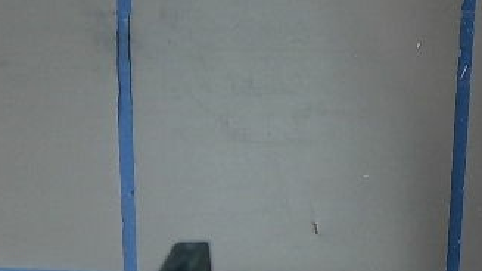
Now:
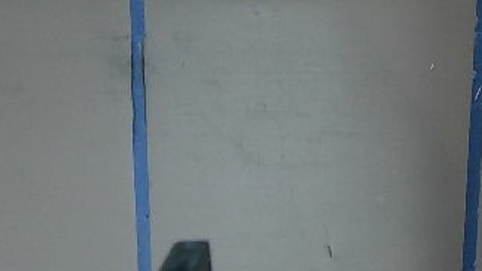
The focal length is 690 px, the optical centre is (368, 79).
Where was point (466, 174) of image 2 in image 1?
[451, 152]
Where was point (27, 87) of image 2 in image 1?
[12, 62]
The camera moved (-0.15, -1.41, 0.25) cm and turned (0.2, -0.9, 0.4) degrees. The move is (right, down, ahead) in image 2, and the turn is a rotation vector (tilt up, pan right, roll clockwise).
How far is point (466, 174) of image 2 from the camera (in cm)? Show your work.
Match in image 1: (451, 152)
Lens distortion: small
With the camera's turn undone = (451, 152) rotated by (-0.2, 0.9, -0.4) degrees = (463, 154)
Disparity in y = 154 - 174 = -20 px
Pixels from centre = 154 - 79 = 75 px
Depth = (focal length * move down - pixels from centre * move ahead) / disparity = (690 * (-1.41) - 75 * 0.25) / (-20) = (-972.9 - 18.75) / (-20) = -991.65 / (-20) = 49.6 cm
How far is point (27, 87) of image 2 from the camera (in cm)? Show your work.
Match in image 1: (12, 62)
Lens distortion: small
With the camera's turn undone = (12, 62) rotated by (-0.2, 0.9, -0.4) degrees = (26, 67)
Disparity in y = 67 - 87 = -20 px
Pixels from centre = 67 - 79 = -12 px
Depth = (focal length * move down - pixels from centre * move ahead) / disparity = (690 * (-1.41) - (-12) * 0.25) / (-20) = (-972.9 - (-3)) / (-20) = -969.9 / (-20) = 48.5 cm
